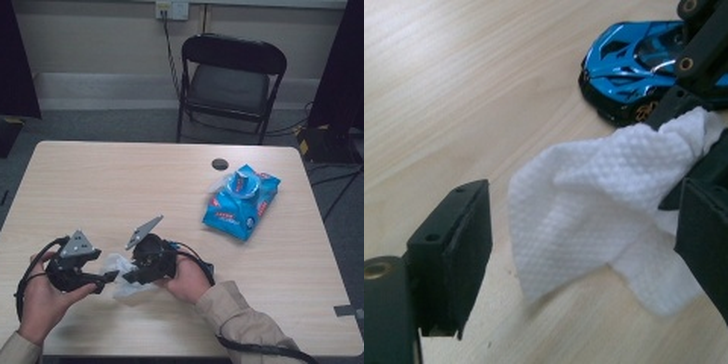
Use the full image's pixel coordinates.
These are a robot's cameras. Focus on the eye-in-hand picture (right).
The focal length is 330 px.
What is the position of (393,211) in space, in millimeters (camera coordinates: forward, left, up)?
(173, 79, -15)

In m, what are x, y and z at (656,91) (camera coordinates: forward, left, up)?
(0.184, -0.062, 0.051)

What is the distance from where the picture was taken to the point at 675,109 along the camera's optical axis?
11.5 cm

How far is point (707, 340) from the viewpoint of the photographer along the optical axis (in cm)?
14.1

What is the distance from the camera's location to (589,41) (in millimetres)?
237

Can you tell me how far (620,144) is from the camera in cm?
11.1

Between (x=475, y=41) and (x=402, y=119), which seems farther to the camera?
(x=475, y=41)

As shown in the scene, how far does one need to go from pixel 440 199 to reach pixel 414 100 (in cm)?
7.5

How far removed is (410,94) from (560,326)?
0.547 feet

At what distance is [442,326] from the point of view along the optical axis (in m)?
0.065

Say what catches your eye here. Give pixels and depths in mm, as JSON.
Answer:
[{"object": "blue toy car", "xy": [656, 64], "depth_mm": 192}]

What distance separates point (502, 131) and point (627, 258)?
0.335 ft

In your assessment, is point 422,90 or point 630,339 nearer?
point 630,339

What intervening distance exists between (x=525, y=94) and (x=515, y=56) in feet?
0.122

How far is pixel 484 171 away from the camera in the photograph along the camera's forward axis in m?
0.184

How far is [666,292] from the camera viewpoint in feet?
0.489

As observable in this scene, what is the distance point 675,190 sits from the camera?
116 millimetres

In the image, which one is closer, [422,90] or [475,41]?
[422,90]
